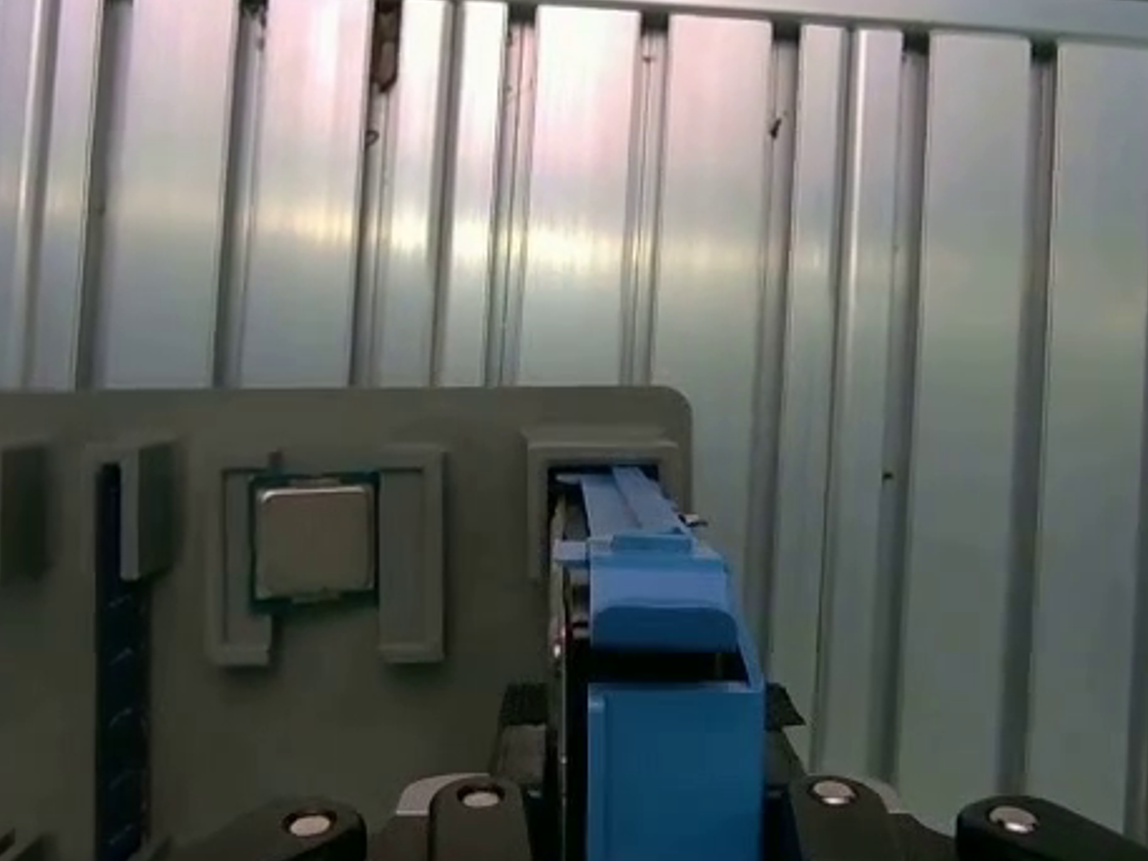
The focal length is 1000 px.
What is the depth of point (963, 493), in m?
0.299
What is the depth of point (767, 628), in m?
0.297
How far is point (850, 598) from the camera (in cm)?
29.7
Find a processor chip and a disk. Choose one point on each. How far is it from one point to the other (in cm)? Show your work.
Processor chip: pixel (315, 538), depth ≈ 27.5 cm
Disk: pixel (644, 643), depth ≈ 11.8 cm
Gap across the image ≈ 8.2 cm
Depth gap = 27.5 - 11.8 = 15.7 cm
Straight-line distance = √(gap across the image² + depth gap²) = √(8.2² + 15.7²) = 17.7 cm
